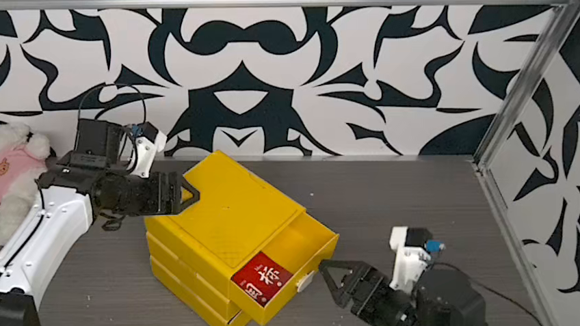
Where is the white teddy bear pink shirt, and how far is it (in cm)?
(9, 158), 109.3 cm
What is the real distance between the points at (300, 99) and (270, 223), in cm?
42.6
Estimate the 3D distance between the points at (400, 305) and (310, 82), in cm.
61.2
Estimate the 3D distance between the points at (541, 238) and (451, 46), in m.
0.435
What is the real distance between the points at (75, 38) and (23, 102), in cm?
21.0
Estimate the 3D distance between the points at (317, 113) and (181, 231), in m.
0.518
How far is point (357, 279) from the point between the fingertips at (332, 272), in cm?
9.6
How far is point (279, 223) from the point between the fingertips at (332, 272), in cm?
12.2
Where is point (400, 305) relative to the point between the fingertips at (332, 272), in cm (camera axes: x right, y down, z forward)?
6.1, 2.8, -11.2
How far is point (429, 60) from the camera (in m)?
1.083
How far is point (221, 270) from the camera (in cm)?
78.1
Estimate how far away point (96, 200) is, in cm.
66.1
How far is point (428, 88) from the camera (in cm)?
112.8
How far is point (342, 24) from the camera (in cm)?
101.3
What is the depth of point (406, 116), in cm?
118.7
